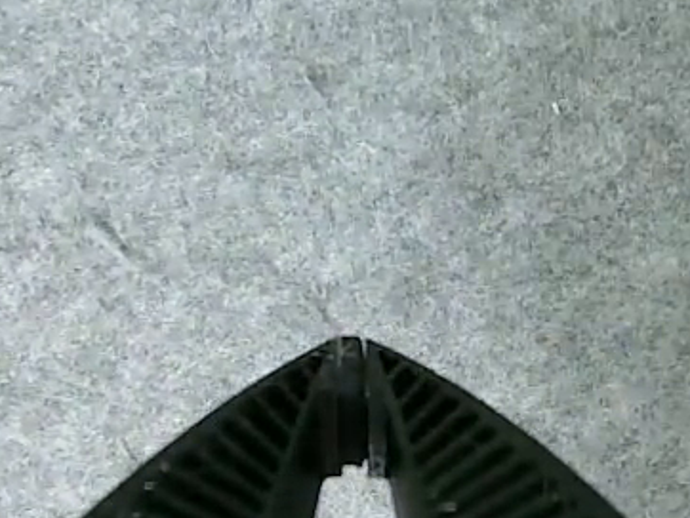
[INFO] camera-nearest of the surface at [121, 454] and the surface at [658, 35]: The surface at [658, 35].
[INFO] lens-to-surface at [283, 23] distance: 243mm.
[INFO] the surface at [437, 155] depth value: 246mm.
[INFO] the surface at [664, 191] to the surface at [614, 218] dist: 15mm.
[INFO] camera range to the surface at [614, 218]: 243mm.
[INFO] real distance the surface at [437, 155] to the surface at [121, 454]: 135mm.
